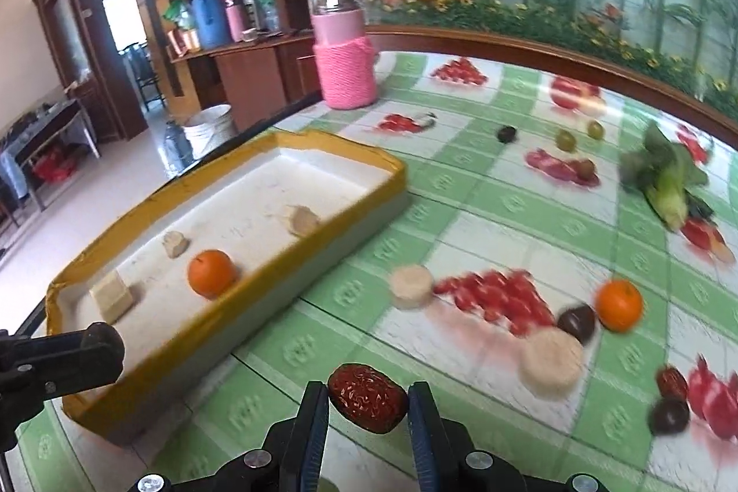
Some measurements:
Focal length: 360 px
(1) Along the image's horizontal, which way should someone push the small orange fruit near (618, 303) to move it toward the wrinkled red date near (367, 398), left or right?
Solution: Left.
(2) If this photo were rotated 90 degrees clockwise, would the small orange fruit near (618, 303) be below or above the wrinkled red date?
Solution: Below.
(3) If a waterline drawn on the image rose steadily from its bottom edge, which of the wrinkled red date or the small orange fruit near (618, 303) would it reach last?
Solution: The small orange fruit.
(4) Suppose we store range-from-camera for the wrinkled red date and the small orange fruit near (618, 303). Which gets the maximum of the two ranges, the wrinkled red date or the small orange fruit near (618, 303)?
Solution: The small orange fruit.
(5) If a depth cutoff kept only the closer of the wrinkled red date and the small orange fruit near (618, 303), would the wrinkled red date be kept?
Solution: Yes.
